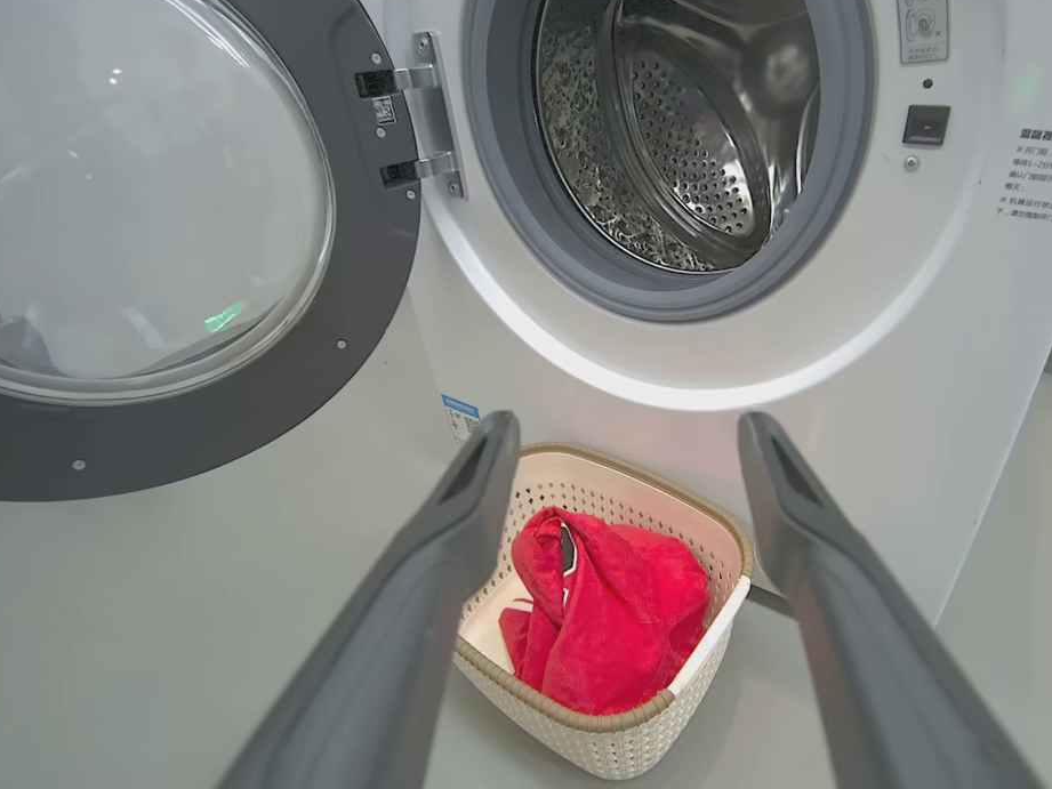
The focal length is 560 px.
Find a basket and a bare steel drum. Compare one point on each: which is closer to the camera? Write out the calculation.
Basket: at (608, 745), depth ≈ 36.8 cm
Bare steel drum: at (676, 115), depth ≈ 72.6 cm
Depths: 36.8 < 72.6
Closer to the camera: basket
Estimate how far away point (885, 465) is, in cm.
40.2
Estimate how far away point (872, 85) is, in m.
0.309
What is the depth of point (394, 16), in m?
0.441
